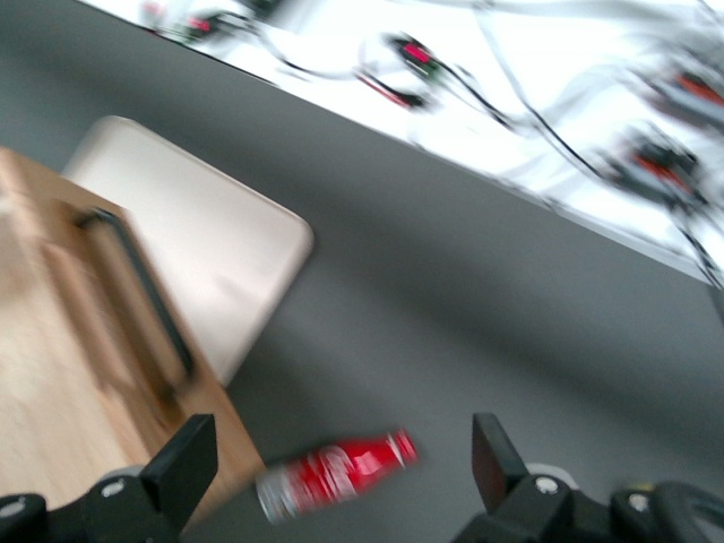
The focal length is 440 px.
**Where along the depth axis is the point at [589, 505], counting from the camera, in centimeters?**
9.5 centimeters.

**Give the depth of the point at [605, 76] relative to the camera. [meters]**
0.569 meters.

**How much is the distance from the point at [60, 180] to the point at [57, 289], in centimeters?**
12.7 centimeters.

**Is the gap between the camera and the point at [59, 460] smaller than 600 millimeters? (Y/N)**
Y.

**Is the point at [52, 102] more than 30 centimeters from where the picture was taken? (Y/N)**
Y.

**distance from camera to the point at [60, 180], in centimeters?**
32.5 centimeters.

